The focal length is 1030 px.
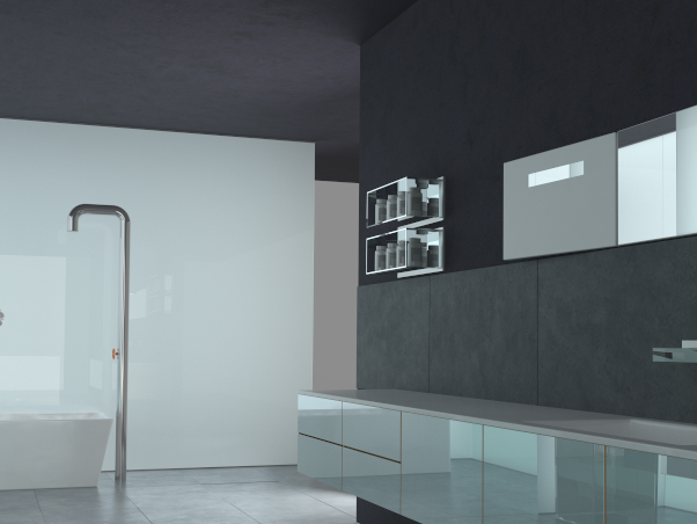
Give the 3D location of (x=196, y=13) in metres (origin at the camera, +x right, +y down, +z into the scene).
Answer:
(-1.10, -1.80, 7.53)

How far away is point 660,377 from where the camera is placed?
441 centimetres

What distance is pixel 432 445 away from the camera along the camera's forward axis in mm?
4889

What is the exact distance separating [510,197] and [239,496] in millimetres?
4924

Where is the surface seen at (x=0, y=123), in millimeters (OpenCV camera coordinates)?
(-3695, -1466, 11024)

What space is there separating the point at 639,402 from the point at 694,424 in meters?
0.43

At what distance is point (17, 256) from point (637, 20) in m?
7.97

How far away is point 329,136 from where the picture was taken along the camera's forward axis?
38.9 feet

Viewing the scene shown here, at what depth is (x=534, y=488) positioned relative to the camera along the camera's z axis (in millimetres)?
3964

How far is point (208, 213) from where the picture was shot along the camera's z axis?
38.4ft

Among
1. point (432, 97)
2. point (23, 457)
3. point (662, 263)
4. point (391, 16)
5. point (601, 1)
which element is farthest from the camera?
point (23, 457)

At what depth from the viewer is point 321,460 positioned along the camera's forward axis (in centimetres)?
649

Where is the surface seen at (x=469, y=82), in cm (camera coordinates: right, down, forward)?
(75, -110, 637)

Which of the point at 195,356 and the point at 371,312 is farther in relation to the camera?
the point at 195,356

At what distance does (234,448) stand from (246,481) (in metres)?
1.25

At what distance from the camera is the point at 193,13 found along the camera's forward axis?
7.54 metres

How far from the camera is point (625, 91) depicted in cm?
479

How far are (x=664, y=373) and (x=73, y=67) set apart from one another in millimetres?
6368

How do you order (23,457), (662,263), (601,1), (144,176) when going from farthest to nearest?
(144,176) → (23,457) → (601,1) → (662,263)

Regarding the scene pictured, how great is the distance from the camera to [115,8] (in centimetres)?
745

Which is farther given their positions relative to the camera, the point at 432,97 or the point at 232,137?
the point at 232,137

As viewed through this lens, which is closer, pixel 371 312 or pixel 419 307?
pixel 419 307

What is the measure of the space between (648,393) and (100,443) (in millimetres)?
6742
